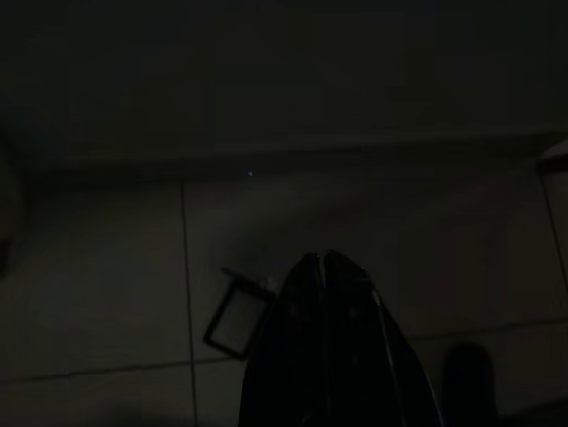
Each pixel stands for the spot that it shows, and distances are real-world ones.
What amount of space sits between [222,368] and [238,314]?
0.08m

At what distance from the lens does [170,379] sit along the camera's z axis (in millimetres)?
635

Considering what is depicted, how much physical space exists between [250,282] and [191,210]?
0.14 meters

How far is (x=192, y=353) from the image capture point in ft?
2.12

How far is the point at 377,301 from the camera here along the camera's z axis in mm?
83

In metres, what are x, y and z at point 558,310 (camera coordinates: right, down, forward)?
(0.440, 0.156, 0.722)

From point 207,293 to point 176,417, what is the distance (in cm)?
17.2

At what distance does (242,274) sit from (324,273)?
58.7cm

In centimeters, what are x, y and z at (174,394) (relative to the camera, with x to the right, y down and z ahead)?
(-15.2, 25.0, 63.1)

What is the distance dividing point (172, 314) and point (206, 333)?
2.21 inches

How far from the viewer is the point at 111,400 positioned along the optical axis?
2.040 ft

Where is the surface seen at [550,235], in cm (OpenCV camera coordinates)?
(44.3, 3.6, 75.1)

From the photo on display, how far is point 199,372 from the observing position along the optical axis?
0.64 metres

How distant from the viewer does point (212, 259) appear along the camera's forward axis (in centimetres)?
67.7

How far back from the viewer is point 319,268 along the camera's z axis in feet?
0.31

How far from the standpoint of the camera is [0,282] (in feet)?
2.09

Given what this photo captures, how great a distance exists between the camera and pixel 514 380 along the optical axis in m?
0.69

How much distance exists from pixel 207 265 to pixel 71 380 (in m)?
0.24
